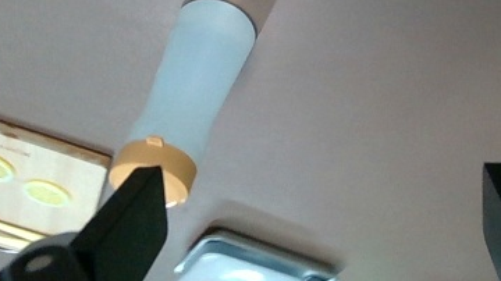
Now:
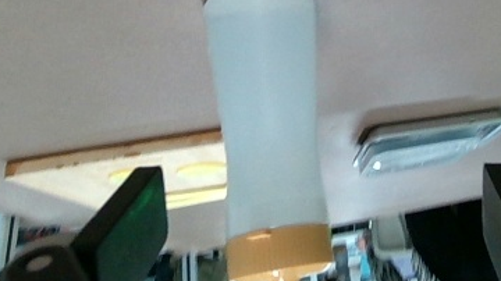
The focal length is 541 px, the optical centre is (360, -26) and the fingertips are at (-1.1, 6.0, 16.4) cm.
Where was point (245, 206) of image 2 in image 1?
[151, 125]
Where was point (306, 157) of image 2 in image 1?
[204, 124]
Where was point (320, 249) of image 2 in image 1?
[188, 179]
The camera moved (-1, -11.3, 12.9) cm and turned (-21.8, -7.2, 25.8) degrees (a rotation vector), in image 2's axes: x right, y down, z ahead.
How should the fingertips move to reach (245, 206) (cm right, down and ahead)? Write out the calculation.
Match in image 1: (151, 125)
Lens distortion: small
Corrected for the turn = (151, 125) rotated by (21.8, 7.2, -25.8) degrees = (268, -25)
Disparity in y = -25 - 206 = -231 px
Pixels from centre = -25 - (-26) = 1 px
Depth = (focal length * move down - pixels from centre * move ahead) / disparity = (541 * (-11.3) - 1 * 12.9) / (-231) = (-6113.3 - 12.9) / (-231) = -6126.2 / (-231) = 26.5 cm
Right of the camera ~ -5.7 cm
Down from the camera ~ 11.5 cm
Offset = (right, down, depth) - fingertips = (-5.7, 11.5, 26.5) - (-1.1, 6.0, 16.4) = (-4.6, 5.5, 10.1) cm
Between the fingers? no
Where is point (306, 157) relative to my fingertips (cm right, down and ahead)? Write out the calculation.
Match in image 1: (204, 124)
Lens distortion: small
Corrected for the turn = (204, 124) rotated by (21.8, 7.2, -25.8) degrees = (310, -46)
Disparity in y = -46 - 157 = -203 px
Pixels from centre = -46 - (-26) = -20 px
Depth = (focal length * move down - pixels from centre * move ahead) / disparity = (541 * (-11.3) - (-20) * 12.9) / (-203) = (-6113.3 - (-258)) / (-203) = -5855.3 / (-203) = 28.8 cm
Right of the camera = (x - centre x) * depth / focal length = (306 - 360) * 28.8 / 541 = -2.9 cm
Down from the camera = (y - centre y) * depth / focal length = (157 - (-26)) * 28.8 / 541 = 9.7 cm
Offset = (right, down, depth) - fingertips = (-2.9, 9.7, 28.8) - (-1.1, 6.0, 16.4) = (-1.8, 3.7, 12.4) cm
Between the fingers? no
